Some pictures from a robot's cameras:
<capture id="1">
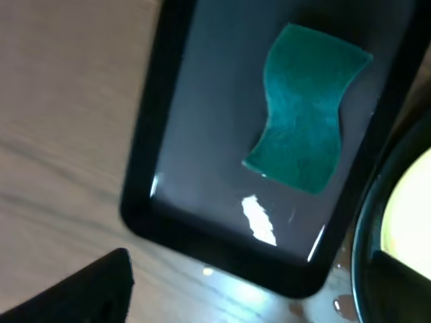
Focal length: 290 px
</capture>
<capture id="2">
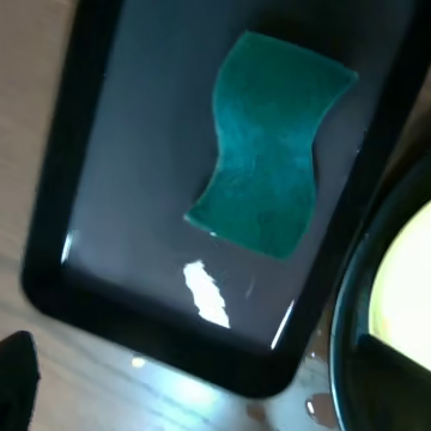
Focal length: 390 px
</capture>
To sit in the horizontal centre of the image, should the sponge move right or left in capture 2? left
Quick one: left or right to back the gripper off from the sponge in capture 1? left
